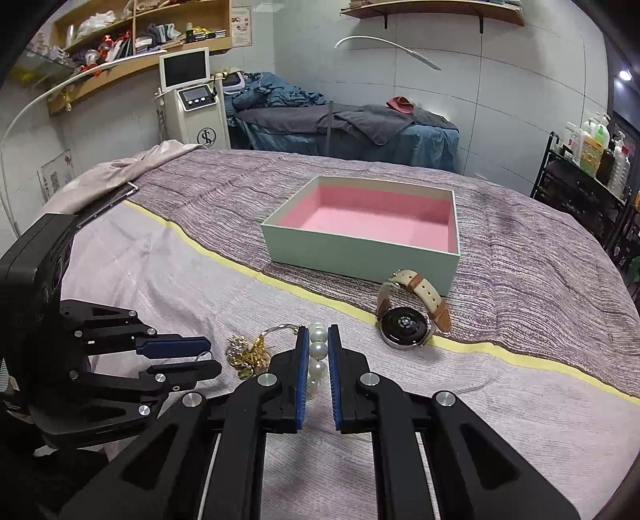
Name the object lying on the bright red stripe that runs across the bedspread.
The stripe is yellow; a watch lies on it
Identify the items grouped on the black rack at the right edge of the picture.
Bottles, several with pump tops
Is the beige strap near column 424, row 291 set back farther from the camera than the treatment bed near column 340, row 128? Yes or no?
no
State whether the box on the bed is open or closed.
Open
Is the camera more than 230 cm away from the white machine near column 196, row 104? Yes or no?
no
